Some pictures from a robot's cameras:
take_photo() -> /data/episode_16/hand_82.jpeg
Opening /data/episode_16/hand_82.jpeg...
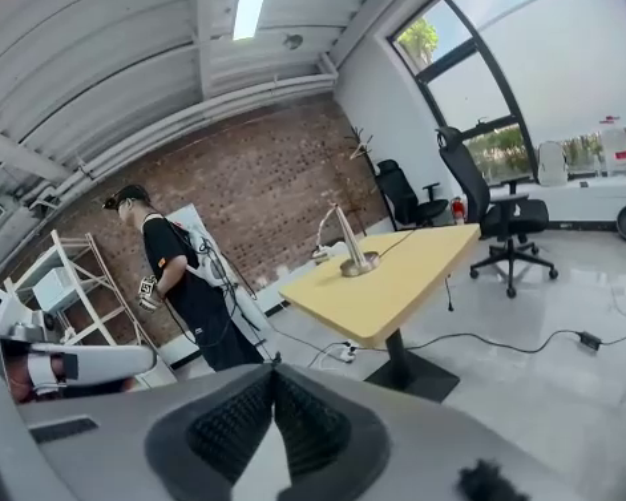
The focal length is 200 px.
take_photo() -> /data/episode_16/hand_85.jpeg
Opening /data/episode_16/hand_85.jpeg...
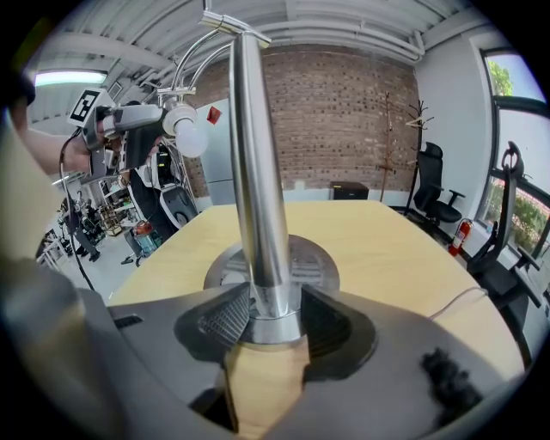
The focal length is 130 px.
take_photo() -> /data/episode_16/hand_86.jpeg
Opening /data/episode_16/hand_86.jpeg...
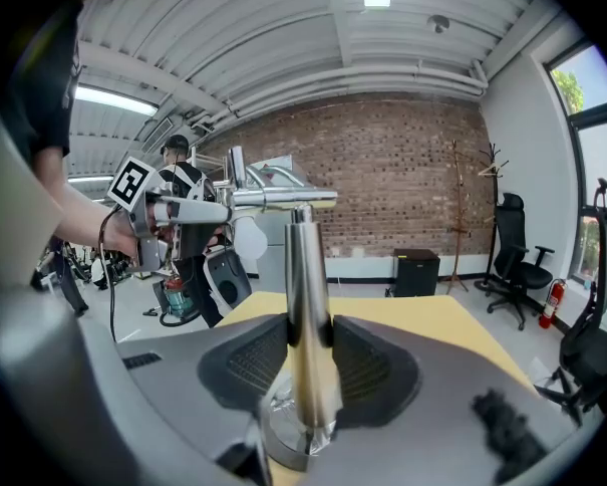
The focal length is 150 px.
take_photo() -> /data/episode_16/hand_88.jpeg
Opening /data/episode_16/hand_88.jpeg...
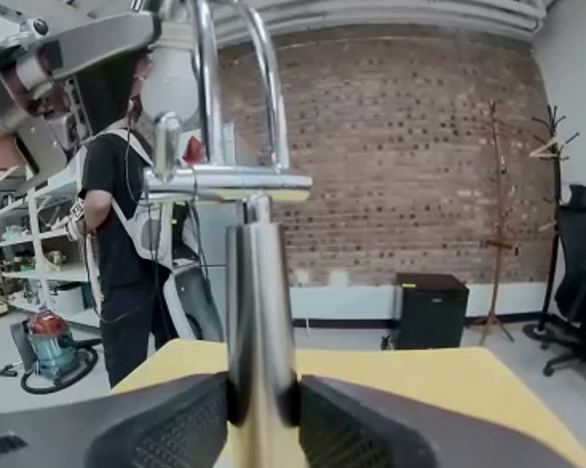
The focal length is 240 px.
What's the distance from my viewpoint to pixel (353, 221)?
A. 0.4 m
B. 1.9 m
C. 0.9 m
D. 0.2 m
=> B
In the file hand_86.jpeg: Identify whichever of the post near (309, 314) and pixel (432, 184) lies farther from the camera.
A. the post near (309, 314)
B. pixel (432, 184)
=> B
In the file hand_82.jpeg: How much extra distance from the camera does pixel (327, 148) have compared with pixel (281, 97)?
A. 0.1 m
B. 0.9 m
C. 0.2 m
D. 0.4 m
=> D
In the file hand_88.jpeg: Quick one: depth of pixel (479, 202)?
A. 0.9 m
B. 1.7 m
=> B
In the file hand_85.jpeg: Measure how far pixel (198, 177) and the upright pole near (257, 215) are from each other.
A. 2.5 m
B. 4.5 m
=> A
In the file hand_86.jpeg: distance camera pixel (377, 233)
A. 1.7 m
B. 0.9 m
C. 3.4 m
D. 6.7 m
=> A
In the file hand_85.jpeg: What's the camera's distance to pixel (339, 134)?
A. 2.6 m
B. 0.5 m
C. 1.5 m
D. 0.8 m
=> C
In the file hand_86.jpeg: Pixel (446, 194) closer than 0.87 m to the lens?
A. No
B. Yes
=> A
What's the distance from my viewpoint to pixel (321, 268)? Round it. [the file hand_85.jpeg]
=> 0.1 m
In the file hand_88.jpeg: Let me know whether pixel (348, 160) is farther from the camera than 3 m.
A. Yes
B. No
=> B
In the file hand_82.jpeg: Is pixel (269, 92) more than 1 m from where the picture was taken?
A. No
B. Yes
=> B
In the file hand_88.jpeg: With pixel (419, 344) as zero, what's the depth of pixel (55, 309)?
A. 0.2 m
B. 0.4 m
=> B
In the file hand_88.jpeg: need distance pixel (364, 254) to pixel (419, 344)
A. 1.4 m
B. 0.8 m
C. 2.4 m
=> B
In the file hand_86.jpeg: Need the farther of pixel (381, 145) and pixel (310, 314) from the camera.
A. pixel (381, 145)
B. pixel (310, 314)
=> A
